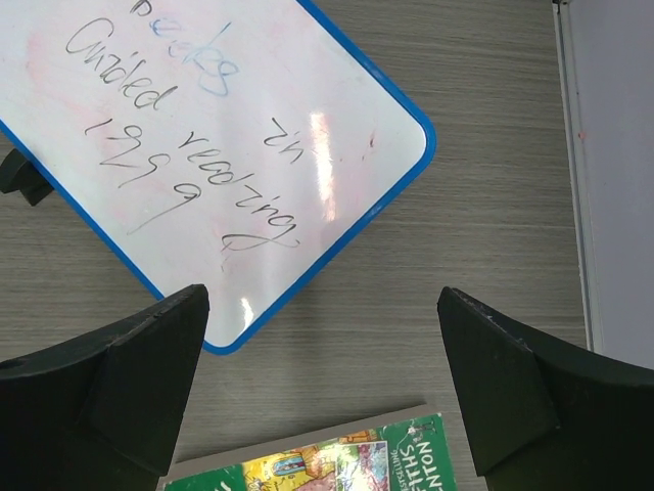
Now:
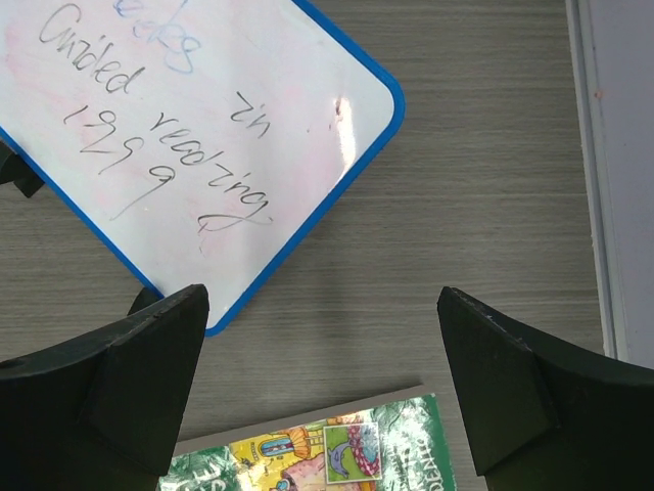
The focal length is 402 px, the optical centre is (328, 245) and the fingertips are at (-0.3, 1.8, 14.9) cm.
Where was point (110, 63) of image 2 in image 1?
[141, 80]
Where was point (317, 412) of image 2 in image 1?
[325, 431]
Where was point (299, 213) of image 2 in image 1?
[328, 237]
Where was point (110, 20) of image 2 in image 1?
[145, 38]
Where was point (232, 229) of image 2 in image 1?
[257, 250]
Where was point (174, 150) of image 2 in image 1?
[202, 169]
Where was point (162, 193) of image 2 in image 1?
[186, 211]
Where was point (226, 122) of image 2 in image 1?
[258, 145]
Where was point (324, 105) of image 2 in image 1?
[358, 137]
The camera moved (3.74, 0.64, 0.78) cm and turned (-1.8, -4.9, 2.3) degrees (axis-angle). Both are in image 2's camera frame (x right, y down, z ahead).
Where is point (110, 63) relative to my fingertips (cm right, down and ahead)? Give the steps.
Same point in image 1: (141, 80)
Lens distortion: small
Corrected for the turn = (141, 80) rotated by (1.8, 4.9, -2.3) degrees = (173, 78)
Parallax in x = 173 - 110 = 63 px
Pixels from centre = 173 - 328 = -155 px
Depth = (focal length * move right - pixels from centre * move ahead) / parallax = (402 * 3.74 - (-155) * 0.78) / 63 = (1503.48 - (-120.9)) / 63 = 1624.38 / 63 = 25.8 cm
Right of the camera ≈ -14.2 cm
Down from the camera ≈ -11.7 cm
Offset = (right, down, depth) - fingertips = (-14.2, -11.7, 25.8) - (-0.3, 1.8, 14.9) = (-13.9, -13.5, 10.9) cm
Is that point where the fingertips would close? no
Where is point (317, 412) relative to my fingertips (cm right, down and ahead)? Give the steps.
Same point in image 1: (325, 431)
Lens distortion: small
Corrected for the turn = (325, 431) rotated by (1.8, 4.9, -2.3) degrees = (366, 416)
Parallax in x = 366 - 317 = 49 px
Pixels from centre = 366 - 328 = 38 px
Depth = (focal length * move right - pixels from centre * move ahead) / parallax = (402 * 3.74 - 38 * 0.78) / 49 = (1503.48 - 29.64) / 49 = 1473.84 / 49 = 30.1 cm
Right of the camera = (x - centre x) * depth / focal length = (317 - 328) * 30.1 / 402 = -0.8 cm
Down from the camera = (y - centre y) * depth / focal length = (412 - 245) * 30.1 / 402 = 12.5 cm
Offset = (right, down, depth) - fingertips = (-0.8, 12.5, 30.1) - (-0.3, 1.8, 14.9) = (-0.5, 10.7, 15.2) cm
Is that point where the fingertips would close? no
